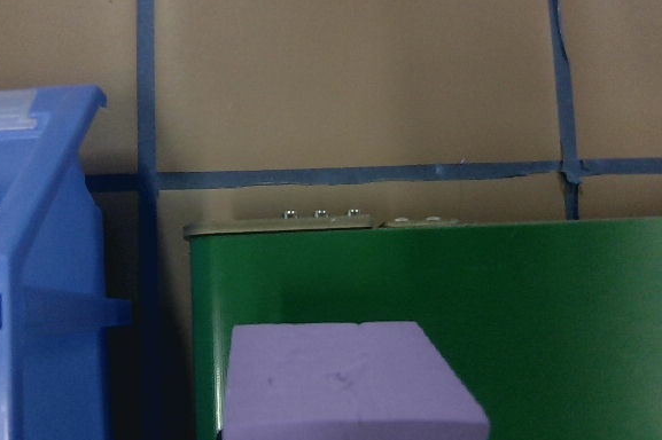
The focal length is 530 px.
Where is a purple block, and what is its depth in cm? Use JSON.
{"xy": [355, 433], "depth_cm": 12.5}
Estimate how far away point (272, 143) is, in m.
0.300
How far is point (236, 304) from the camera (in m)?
0.224
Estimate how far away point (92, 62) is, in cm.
29.9
